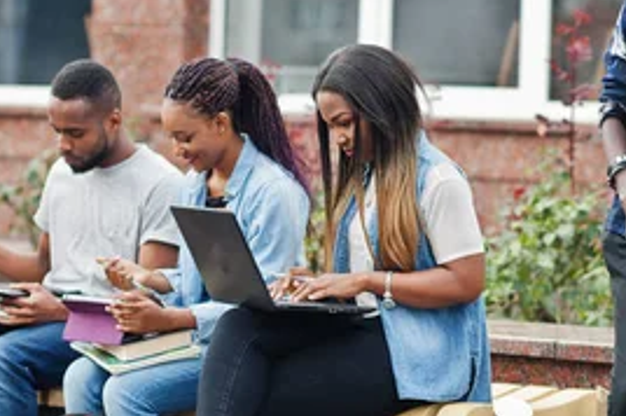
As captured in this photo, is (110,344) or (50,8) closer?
(110,344)

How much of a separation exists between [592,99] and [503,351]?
246 inches

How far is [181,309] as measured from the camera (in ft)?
44.4

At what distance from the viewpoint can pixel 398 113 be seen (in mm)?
13174

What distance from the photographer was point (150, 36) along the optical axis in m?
23.5

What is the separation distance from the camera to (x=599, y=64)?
22230 millimetres

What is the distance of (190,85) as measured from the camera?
44.9ft

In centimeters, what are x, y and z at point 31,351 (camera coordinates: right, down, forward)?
(-86, 44, 1423)

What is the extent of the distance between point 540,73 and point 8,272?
7954mm

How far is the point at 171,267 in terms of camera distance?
1462 centimetres

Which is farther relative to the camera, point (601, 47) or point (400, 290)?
point (601, 47)

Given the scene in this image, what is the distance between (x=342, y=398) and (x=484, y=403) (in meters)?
0.47

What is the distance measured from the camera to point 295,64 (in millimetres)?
23989

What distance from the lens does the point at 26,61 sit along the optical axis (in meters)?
25.5

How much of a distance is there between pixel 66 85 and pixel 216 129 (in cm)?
79

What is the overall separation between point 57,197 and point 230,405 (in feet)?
7.11

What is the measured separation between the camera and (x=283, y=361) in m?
13.2

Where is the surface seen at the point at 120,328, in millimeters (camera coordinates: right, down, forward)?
(-559, 349, 13535)

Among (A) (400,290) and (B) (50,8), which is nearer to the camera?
(A) (400,290)

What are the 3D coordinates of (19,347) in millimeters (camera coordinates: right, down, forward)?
(-892, 423, 14206)

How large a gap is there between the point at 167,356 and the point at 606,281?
11.8 feet
